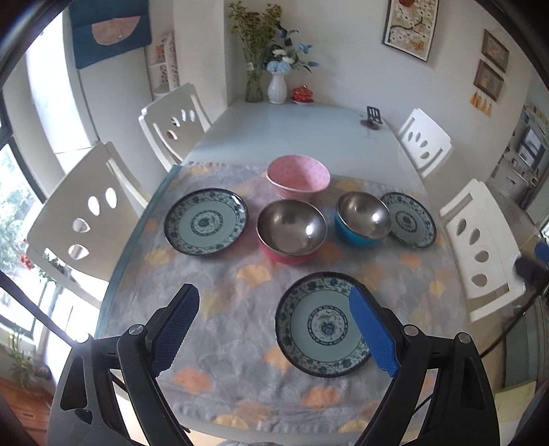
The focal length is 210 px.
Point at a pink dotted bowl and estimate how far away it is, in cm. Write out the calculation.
Location: (297, 180)
Edge pixels: (266, 175), (329, 172)
Size in the image = √((329 - 266)² + (175 - 172)²) = 63 px
True size ≈ 13.7 cm
Depth = focal length × true size / size in the image = 210 × 13.7 / 63 = 45.7 cm
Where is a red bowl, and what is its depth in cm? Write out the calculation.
Location: (292, 231)
Edge pixels: (256, 232), (327, 232)
Size in the image = 327 - 256 = 71 px
True size ≈ 11.8 cm
Depth = focal length × true size / size in the image = 210 × 11.8 / 71 = 34.9 cm
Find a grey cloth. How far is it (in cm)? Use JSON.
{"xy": [240, 343], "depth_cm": 28.3}
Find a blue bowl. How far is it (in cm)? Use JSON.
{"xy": [362, 218], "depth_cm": 40.4}
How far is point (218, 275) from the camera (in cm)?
35.0
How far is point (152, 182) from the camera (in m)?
1.229
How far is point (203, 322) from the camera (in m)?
0.297
